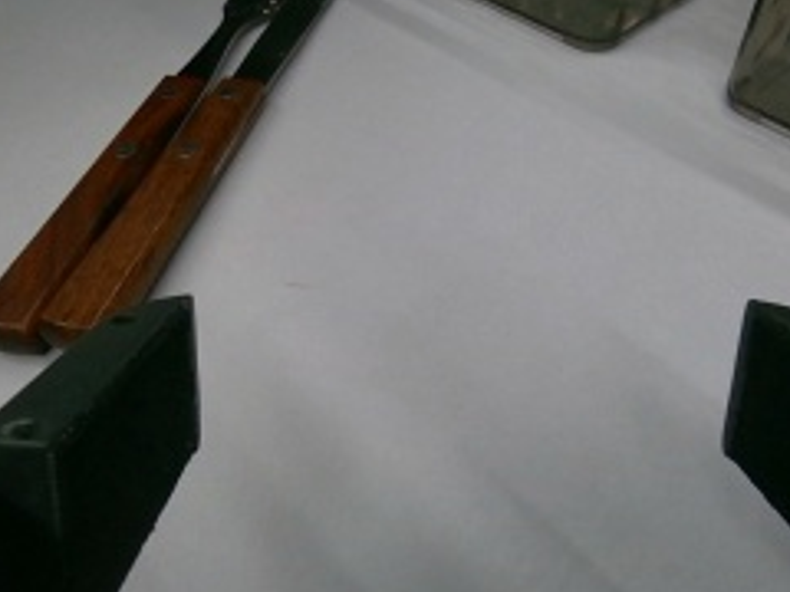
Query: To put a marker next to the handle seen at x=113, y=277 on the side nearest the blade, should it go on the right or left of the handle in the photo?
[a] left [b] right
Result: b
Query: Loading items starting from the right side of the image, is the handle loaded before or after the blade?
[a] after [b] before
Result: a
Query: A scan reads the image's pixels row by row starting from the top. Which does it reach first, the blade or the handle?
[a] the handle [b] the blade
Result: b
Query: If this photo were flipped upside down, would the blade appear above the handle?
[a] no [b] yes
Result: a
Query: In a depth map from this camera where larger values mean farther, would the blade have a larger value than the handle?
[a] yes [b] no
Result: a
